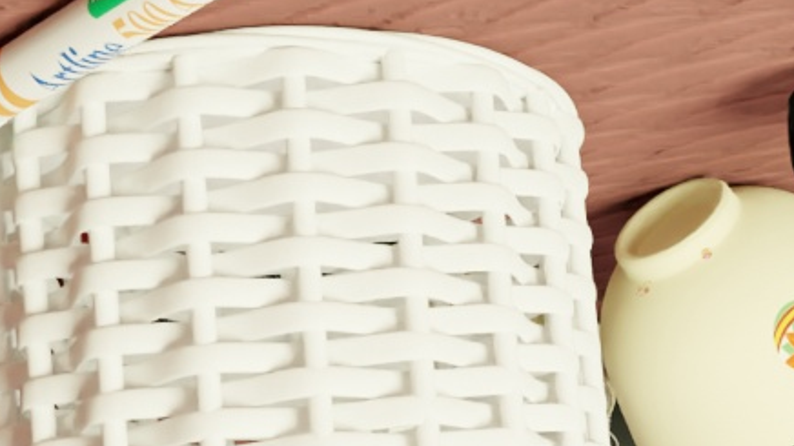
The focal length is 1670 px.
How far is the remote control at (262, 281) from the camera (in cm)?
67.6
